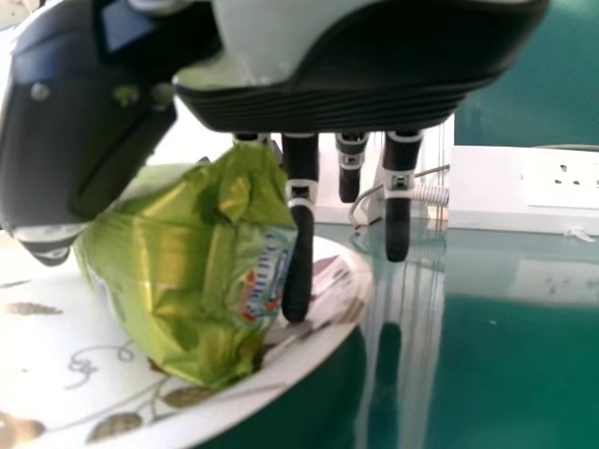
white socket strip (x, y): 496,187
